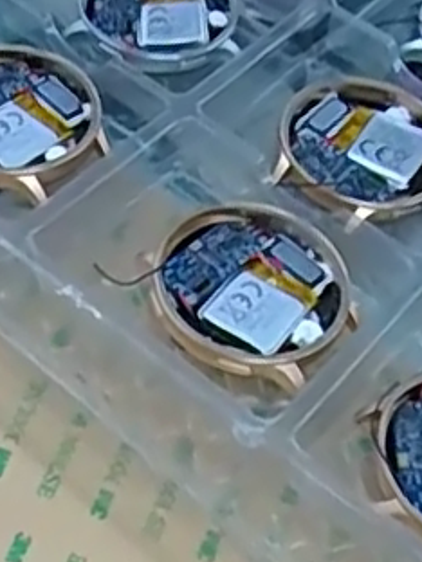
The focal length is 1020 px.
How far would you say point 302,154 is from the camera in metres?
0.260

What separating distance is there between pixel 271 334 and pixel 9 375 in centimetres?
6.7

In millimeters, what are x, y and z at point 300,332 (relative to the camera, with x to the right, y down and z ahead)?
(19, 11, 225)

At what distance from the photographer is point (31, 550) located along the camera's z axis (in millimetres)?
224

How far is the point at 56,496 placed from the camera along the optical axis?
0.759 feet

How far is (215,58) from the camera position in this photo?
279 mm

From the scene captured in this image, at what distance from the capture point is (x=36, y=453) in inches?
9.31

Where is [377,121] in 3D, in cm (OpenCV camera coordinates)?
(4.4, -4.2, 26.9)

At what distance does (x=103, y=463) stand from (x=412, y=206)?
3.86 inches

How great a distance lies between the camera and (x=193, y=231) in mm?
239

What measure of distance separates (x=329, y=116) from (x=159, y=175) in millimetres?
48

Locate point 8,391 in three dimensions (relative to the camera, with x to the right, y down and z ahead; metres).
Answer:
(-0.049, 0.027, 0.243)

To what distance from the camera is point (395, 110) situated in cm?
27.3

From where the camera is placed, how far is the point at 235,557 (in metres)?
0.228

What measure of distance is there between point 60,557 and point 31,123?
0.106 m

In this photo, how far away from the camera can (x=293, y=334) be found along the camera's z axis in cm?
22.5

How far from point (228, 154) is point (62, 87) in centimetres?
4.7
